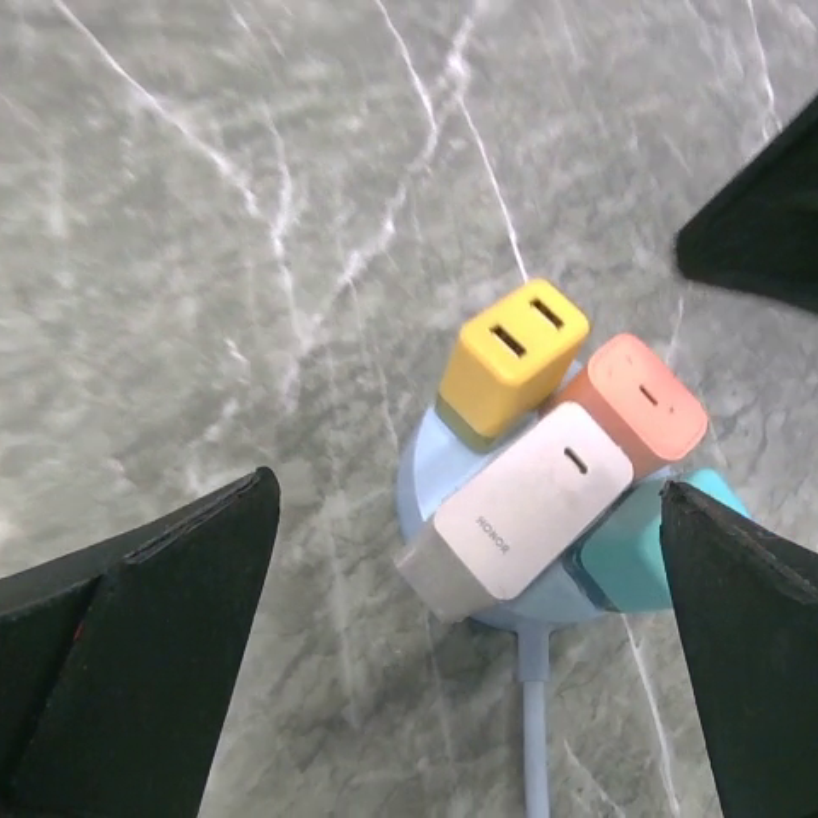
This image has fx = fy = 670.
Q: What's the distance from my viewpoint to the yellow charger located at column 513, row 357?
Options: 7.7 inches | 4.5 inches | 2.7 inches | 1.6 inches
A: 7.7 inches
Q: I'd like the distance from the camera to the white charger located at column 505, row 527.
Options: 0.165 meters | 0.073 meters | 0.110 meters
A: 0.165 meters
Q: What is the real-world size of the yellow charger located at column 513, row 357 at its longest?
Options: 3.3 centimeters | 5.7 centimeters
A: 5.7 centimeters
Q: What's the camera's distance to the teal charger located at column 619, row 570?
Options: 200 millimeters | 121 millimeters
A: 200 millimeters
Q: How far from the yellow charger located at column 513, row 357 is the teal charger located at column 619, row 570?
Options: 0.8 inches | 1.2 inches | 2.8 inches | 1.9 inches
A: 2.8 inches
